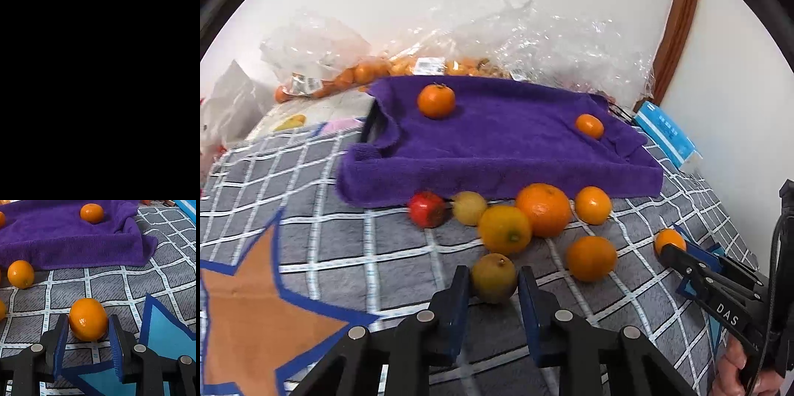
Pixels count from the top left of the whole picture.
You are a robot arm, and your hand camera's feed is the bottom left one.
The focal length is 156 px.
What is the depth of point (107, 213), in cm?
26.8
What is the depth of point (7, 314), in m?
0.143
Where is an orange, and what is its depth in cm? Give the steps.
Location: (88, 324)
Edges: (68, 319), (108, 319)
Size in pixels = 108 − 68 = 40 px
Actual size ≈ 2.8 cm
Distance from the camera = focal length × actual size / size in pixels = 156 × 2.8 / 40 = 10.9 cm
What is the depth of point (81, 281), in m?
0.168
